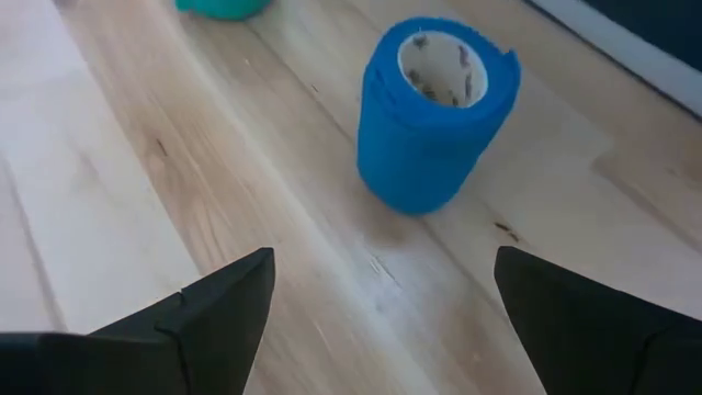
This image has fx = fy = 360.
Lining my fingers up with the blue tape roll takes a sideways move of 0.010 m to the right.
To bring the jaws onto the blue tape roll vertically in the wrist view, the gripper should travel 0.037 m up.
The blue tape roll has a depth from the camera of 0.100 m.
